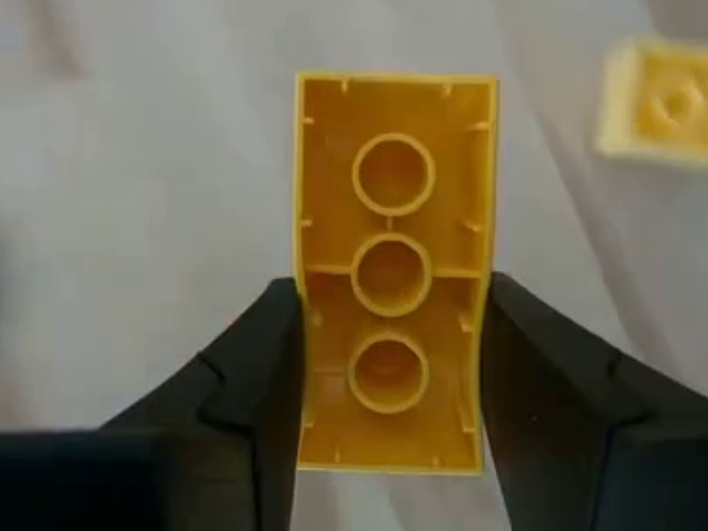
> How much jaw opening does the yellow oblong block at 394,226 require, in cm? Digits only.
3.1
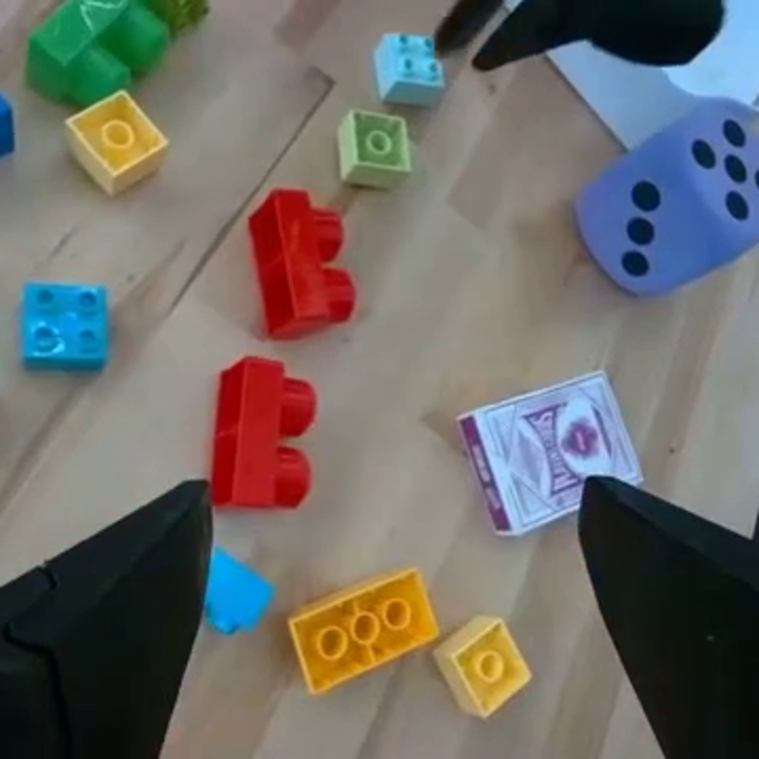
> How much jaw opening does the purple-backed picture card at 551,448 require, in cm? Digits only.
6.5
